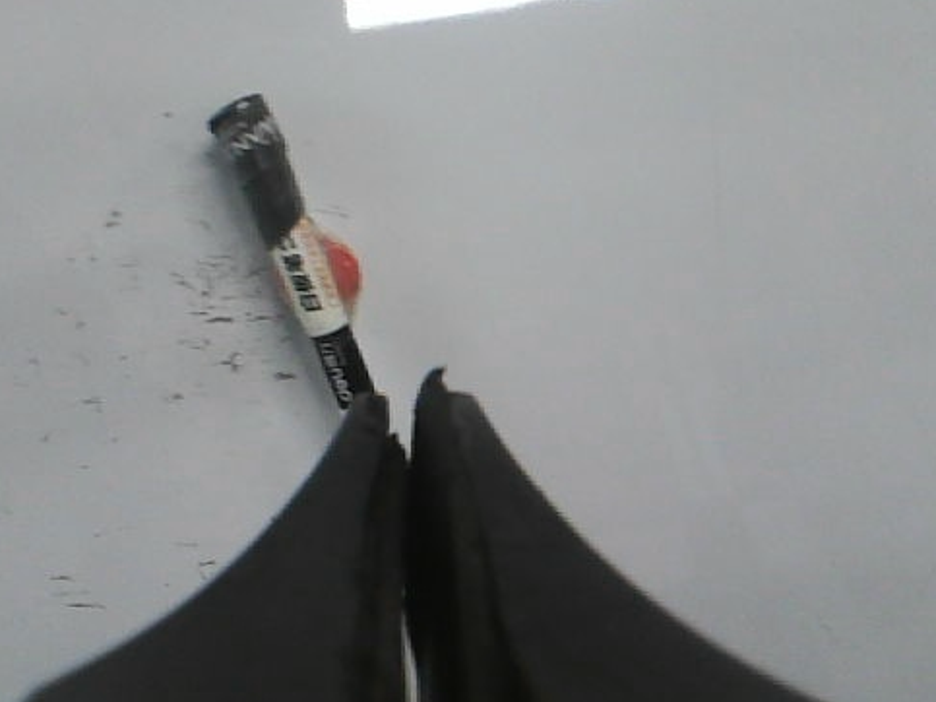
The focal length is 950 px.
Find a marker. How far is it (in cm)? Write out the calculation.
Position in the image: (247, 128)
Endpoints: (274, 261), (326, 237)
Span in the image = √((326 − 274)² + (261 − 237)²) = 57 px
True span ≈ 2.0 cm
Distance from the camera = focal length × true span / span in the image = 950 × 2.0 / 57 = 33.3 cm
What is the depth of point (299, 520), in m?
0.089
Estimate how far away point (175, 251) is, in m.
0.336
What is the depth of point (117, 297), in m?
0.336
